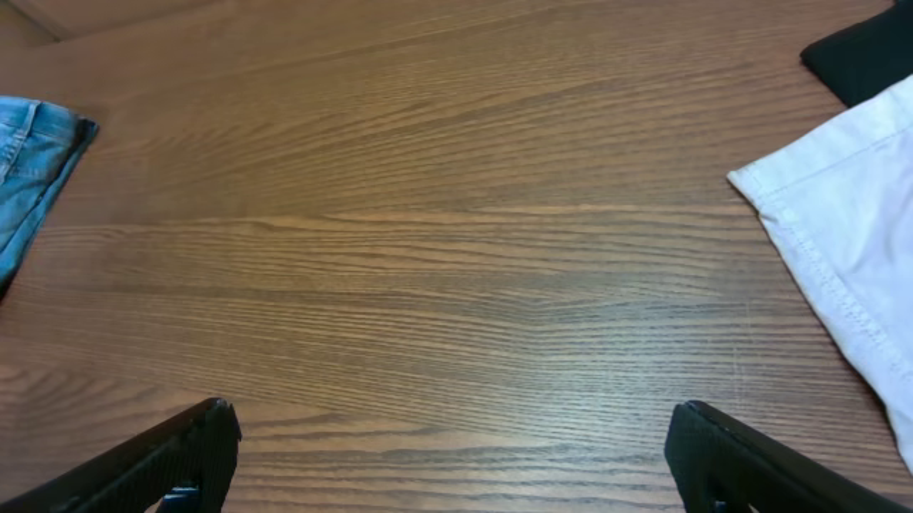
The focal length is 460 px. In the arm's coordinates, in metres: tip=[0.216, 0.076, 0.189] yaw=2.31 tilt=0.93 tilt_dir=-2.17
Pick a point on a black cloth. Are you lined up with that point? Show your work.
Black cloth: pixel (860, 59)
Going straight down, the gripper lands at: (556, 463)
Error right in the image ≈ 0.224 m
Error up in the image ≈ 0.245 m
Image right, in the arm's axes = (cos(yaw), sin(yaw)) = (cos(2.31), sin(2.31)) = (-0.674, 0.739)
Image up, in the arm's axes = (-sin(yaw), cos(yaw)) = (-0.739, -0.674)
Move = error right × image right + error up × image up = 0.224 × (-0.674, 0.739) + 0.245 × (-0.739, -0.674) = (-0.332, 0.000) m
Goal = tip + move = (0.216, 0.076) + (-0.332, 0.000) = (-0.116, 0.076) m
Distance to move = √((-0.332)² + 0.000²) = 0.332 m
Lined up (within 0.02 m)? 0.332 ≥ 0.02, so no
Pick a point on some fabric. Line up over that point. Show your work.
Fabric: pixel (829, 190)
Going straight down, the gripper lands at: (556, 463)
Error right in the image ≈ 0.179 m
Error up in the image ≈ 0.151 m
Image right, in the arm's axes = (cos(yaw), sin(yaw)) = (cos(2.31), sin(2.31)) = (-0.674, 0.739)
Image up, in the arm's axes = (-sin(yaw), cos(yaw)) = (-0.739, -0.674)
Move = error right × image right + error up × image up = 0.179 × (-0.674, 0.739) + 0.151 × (-0.739, -0.674) = (-0.232, 0.031) m
Goal = tip + move = (0.216, 0.076) + (-0.232, 0.031) = (-0.016, 0.107) m
Distance to move = √((-0.232)² + 0.031²) = 0.234 m
Lined up already (within 0.02 m)? 0.234 ≥ 0.02, so no
